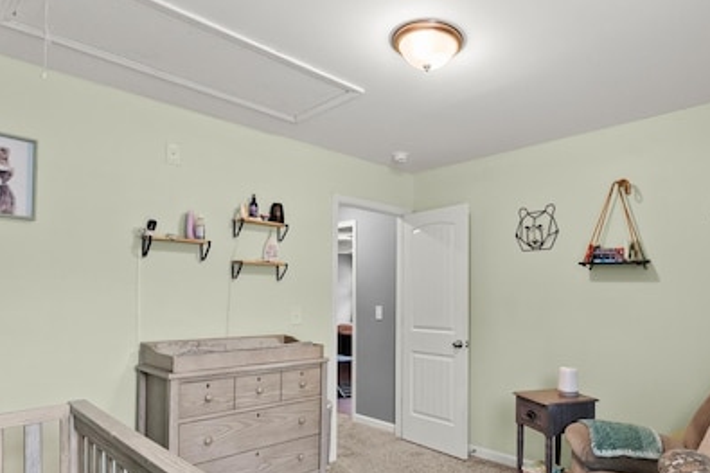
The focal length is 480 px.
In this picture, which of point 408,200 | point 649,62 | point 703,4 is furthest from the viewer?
point 408,200

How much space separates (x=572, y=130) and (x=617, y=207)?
594 millimetres

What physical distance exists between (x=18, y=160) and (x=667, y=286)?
3466 millimetres

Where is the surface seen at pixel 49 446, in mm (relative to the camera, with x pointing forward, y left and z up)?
(2491, 1456, -1037)

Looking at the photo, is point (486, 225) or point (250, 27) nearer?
point (250, 27)

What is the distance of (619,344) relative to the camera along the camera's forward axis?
9.07ft

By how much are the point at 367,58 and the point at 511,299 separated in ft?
6.62

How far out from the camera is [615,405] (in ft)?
8.96

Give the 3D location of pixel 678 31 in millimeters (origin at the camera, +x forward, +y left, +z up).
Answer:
(1905, -1331, 836)

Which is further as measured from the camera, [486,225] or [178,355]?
[486,225]

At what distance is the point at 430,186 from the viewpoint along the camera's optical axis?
4.22 m

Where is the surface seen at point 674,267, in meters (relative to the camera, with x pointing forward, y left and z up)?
(2.56, -1.87, -0.17)

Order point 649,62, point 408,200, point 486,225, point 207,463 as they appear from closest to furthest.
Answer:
point 649,62 → point 207,463 → point 486,225 → point 408,200

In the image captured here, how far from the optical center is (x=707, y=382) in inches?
92.4

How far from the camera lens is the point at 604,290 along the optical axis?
9.47ft

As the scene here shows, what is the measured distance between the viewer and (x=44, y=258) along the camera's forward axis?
2.64 m

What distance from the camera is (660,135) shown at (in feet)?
8.94

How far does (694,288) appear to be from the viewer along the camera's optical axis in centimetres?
246

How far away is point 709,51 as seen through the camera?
2.02 meters

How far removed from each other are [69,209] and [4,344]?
71 cm

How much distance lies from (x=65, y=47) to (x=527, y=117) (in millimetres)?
2363

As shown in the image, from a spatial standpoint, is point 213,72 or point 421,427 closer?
point 213,72

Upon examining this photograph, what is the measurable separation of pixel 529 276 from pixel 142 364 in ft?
8.28
